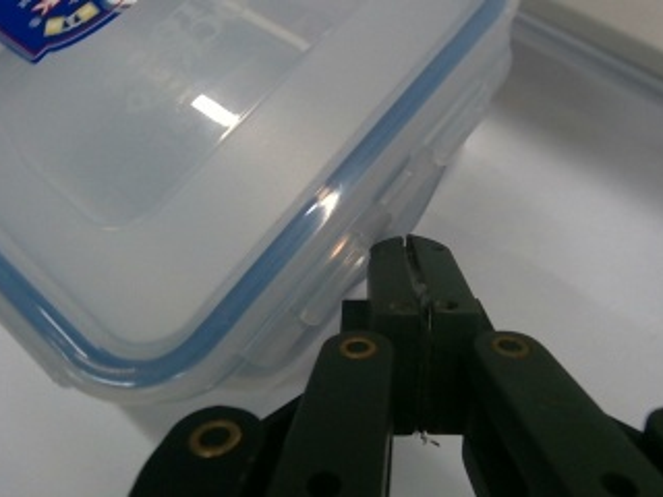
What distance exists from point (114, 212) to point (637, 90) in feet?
0.650

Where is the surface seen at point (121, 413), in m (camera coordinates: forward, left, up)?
(0.145, 0.065, -0.051)

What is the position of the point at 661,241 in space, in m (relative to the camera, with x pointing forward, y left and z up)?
(0.134, -0.104, 0.002)

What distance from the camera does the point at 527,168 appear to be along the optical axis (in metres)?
0.151

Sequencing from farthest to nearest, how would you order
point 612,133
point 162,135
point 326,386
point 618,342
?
1. point 162,135
2. point 612,133
3. point 618,342
4. point 326,386

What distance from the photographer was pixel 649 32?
144 millimetres

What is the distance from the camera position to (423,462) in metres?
0.124

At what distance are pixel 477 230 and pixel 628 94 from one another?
0.078 metres

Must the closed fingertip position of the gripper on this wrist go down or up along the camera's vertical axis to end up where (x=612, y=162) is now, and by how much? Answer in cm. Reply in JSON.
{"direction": "up", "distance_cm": 3.6}

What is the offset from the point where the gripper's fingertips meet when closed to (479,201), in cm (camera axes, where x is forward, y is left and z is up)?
(3.8, -3.3, 2.2)

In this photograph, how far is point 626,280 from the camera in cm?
13.1

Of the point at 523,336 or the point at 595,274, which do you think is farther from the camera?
the point at 595,274

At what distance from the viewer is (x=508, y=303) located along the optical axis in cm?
13.5

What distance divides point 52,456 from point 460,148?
0.165 m

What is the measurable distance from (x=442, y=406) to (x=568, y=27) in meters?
0.151

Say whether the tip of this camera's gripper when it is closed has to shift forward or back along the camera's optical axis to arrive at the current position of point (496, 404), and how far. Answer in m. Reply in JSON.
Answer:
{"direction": "back", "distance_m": 0.050}

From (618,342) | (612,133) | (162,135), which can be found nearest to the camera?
(618,342)

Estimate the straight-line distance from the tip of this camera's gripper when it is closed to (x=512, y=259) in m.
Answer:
0.050

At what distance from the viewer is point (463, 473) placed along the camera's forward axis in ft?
0.398

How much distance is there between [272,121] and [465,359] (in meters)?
0.132

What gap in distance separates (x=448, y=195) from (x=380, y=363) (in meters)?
0.097

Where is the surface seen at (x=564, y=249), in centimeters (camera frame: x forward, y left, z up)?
(13.8, -7.5, 0.0)

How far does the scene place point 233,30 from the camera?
196 millimetres

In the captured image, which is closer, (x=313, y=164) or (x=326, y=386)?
(x=326, y=386)

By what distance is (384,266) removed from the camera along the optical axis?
98 mm

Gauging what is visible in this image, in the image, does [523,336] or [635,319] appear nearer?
[523,336]

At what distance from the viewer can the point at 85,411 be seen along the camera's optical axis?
0.484ft
